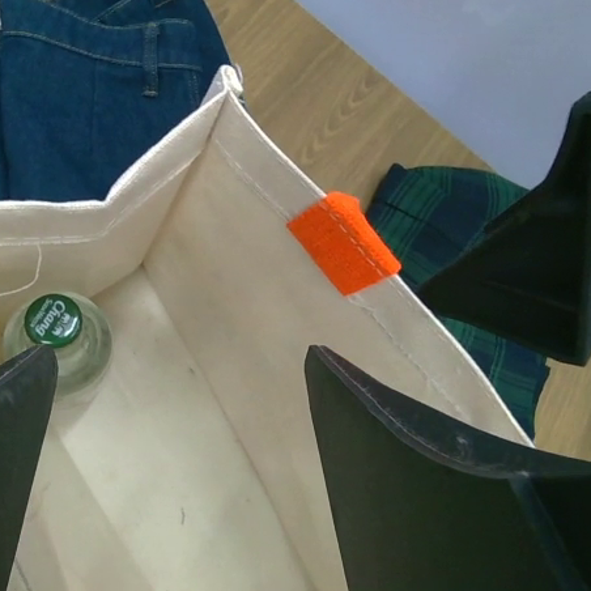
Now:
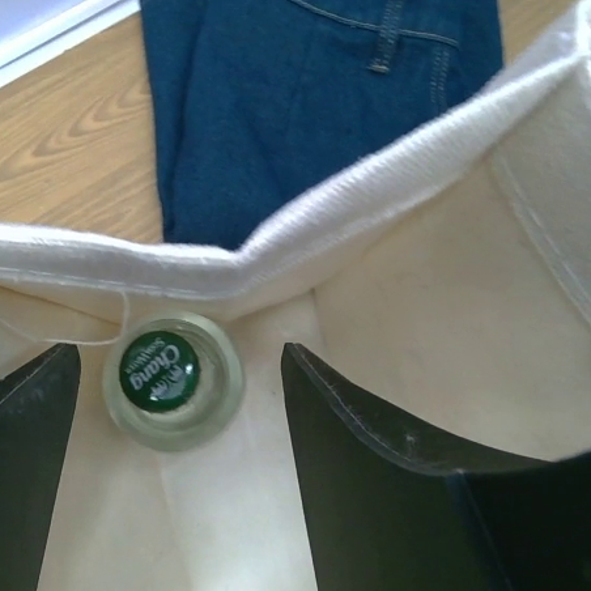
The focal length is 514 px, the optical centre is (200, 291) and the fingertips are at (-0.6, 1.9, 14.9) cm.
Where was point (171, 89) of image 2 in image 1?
out of view
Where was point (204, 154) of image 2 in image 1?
[31, 180]
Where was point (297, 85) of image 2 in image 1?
[92, 114]
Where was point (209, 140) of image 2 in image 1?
[33, 168]
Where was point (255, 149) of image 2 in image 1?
[72, 169]
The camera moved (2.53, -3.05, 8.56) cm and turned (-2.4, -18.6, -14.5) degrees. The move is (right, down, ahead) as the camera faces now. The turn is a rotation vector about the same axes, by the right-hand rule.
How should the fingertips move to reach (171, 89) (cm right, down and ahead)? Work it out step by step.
In image 1: out of view, so can't triangulate
Estimated depth ≈ 35.1 cm
Right of the camera = (x - centre x) × depth / focal length = (171 - 200) × 35.1 / 514 = -2.0 cm
Down from the camera = (y - centre y) × depth / focal length = (89 - 291) × 35.1 / 514 = -13.8 cm
Offset = (right, down, depth) - fingertips = (-2.0, -13.8, 35.1) - (-0.6, 1.9, 14.9) = (-1.4, -15.7, 20.2) cm
Between the fingers? no
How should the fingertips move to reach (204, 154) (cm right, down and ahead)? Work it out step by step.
In image 1: (31, 180)
Lens distortion: small
Corrected for the turn = (31, 180) rotated by (2.4, 18.6, 14.5) degrees = (235, 145)
Shift in x = 235 - 204 = 31 px
Pixels from centre = 235 - 200 = 35 px
Depth = (focal length × move right - pixels from centre × move ahead) / shift = (514 × 2.53 - 35 × 8.56) / 31 = (1300.42 - 299.6) / 31 = 1000.82 / 31 = 32.3 cm
Right of the camera = (x - centre x) × depth / focal length = (204 - 200) × 32.3 / 514 = 0.3 cm
Down from the camera = (y - centre y) × depth / focal length = (154 - 291) × 32.3 / 514 = -8.6 cm
Offset = (right, down, depth) - fingertips = (0.3, -8.6, 32.3) - (-0.6, 1.9, 14.9) = (0.9, -10.5, 17.4) cm
Between the fingers? no
